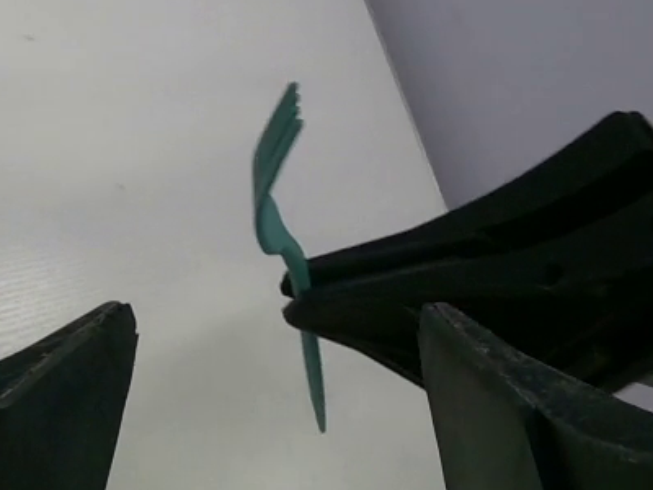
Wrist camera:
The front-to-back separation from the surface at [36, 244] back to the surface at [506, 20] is 369 mm.
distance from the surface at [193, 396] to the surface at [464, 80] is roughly 520 mm
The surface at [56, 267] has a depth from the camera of 353 mm.
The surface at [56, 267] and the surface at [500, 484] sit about 315 mm from each other.
